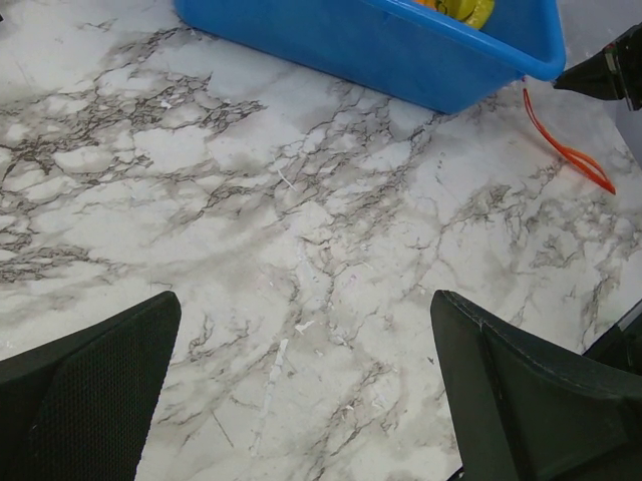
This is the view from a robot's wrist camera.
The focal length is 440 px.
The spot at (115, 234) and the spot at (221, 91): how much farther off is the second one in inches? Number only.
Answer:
3.0
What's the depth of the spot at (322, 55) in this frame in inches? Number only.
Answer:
16.7
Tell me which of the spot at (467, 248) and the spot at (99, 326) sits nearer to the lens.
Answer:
spot at (99, 326)
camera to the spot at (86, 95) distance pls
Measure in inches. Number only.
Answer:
13.8
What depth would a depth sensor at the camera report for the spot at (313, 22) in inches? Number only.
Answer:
15.0
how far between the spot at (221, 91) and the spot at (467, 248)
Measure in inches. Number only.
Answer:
11.6
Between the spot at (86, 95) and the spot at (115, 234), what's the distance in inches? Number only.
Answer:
4.7
